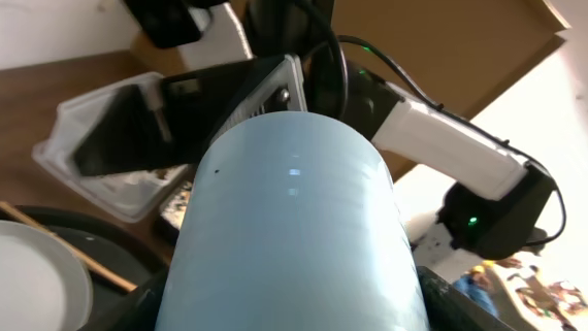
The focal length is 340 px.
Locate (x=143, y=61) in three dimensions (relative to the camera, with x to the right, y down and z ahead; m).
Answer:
(-0.431, -0.299, 0.962)

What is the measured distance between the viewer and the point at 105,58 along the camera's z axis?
841 mm

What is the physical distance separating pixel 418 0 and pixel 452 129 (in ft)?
2.11

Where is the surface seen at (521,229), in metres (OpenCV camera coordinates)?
(0.258, 0.073, 0.375)

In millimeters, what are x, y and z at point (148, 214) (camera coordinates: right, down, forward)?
(-251, 85, 575)

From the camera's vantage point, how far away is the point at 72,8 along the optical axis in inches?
24.91

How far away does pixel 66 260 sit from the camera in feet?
1.37

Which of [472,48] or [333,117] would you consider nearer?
[333,117]

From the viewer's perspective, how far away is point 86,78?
2.403ft

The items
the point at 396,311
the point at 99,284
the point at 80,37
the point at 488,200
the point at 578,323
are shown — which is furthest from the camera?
the point at 578,323

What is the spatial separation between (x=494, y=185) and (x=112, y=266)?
499mm

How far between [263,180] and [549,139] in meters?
3.03

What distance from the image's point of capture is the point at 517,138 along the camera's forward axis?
8.130 ft

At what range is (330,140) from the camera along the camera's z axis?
92mm

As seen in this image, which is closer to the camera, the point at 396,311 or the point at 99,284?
the point at 396,311

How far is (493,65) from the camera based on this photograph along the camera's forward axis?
2.839 feet

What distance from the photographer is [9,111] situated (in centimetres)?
53.9

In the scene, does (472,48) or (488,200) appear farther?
(472,48)

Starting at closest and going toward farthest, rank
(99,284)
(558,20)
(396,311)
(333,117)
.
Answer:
(396,311) < (333,117) < (99,284) < (558,20)

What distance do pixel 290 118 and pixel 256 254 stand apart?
4.4 centimetres

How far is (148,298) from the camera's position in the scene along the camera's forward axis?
7.6cm

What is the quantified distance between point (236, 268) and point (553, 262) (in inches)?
140.89

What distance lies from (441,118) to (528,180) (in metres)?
0.12
